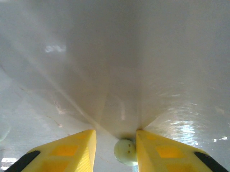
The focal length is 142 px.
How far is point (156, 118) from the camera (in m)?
0.078
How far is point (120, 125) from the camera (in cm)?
8.6
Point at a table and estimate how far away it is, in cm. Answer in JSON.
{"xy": [115, 53], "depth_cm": 5.0}
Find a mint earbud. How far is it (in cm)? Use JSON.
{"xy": [125, 152], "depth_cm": 8.7}
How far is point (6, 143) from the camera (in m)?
0.122
